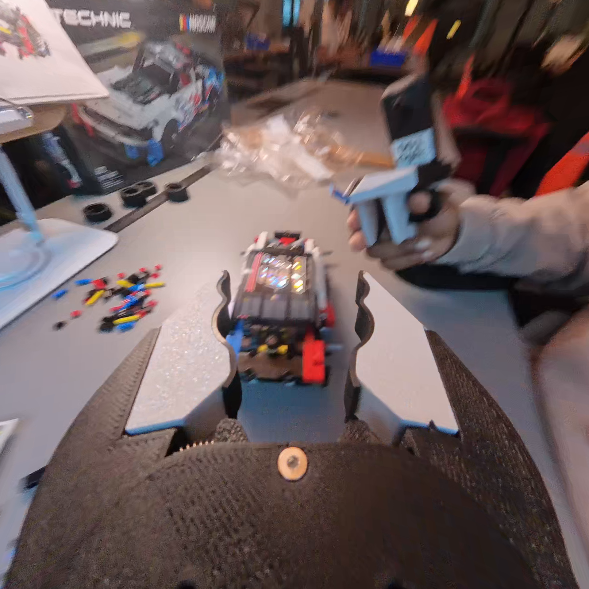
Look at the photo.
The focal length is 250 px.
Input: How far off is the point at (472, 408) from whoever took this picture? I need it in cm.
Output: 6.5 cm
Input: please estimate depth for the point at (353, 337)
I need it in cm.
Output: 28.4 cm
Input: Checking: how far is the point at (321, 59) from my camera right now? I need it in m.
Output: 2.247 m
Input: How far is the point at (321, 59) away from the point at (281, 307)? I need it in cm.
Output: 295.7 cm
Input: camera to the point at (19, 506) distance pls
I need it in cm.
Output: 17.8 cm
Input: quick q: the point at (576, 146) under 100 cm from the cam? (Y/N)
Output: N
